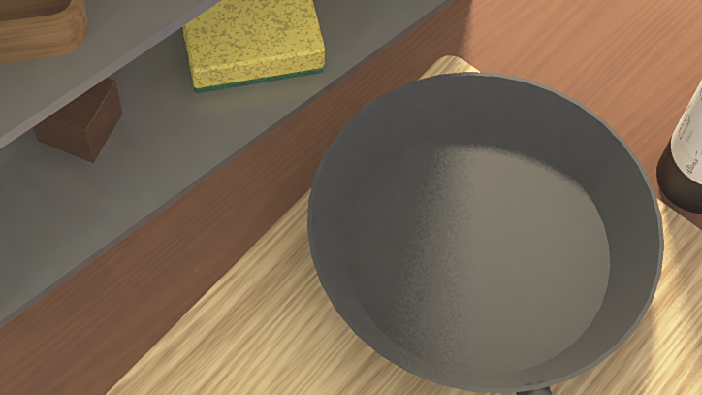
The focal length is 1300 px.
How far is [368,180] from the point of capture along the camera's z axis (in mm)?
932

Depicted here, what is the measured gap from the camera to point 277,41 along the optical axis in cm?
94.3

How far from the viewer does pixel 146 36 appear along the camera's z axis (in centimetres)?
74.2

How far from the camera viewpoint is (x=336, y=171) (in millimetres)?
903

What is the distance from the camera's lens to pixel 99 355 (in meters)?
0.868

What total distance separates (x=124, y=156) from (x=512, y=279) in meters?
0.288

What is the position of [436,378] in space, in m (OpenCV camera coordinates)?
(0.054, 0.114, 0.825)

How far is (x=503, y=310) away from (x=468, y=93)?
159mm

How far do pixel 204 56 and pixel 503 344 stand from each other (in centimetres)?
29.4

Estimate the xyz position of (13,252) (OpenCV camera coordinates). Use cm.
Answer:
(-23.2, 3.8, 88.9)

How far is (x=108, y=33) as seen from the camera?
0.742 meters

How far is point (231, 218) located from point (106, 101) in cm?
12.0

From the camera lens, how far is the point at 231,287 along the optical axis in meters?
0.893

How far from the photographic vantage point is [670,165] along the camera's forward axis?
923mm

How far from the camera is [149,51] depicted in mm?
970

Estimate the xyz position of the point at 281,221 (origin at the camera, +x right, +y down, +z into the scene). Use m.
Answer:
(-0.049, 0.017, 0.918)
